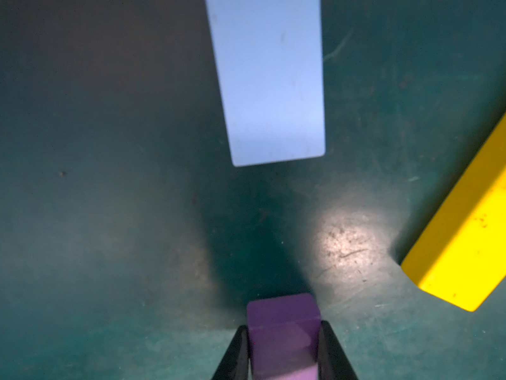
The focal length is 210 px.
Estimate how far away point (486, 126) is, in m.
0.078
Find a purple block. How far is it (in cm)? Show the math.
Pixel: (284, 319)
Edges: (249, 339), (318, 336)
Span in the image = √((318 - 249)² + (339 - 336)²) = 69 px
True span ≈ 2.7 cm
Depth = focal length · true span / span in the image = 210 · 2.7 / 69 = 8.2 cm
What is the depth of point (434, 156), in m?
0.081
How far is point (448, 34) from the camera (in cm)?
6.8
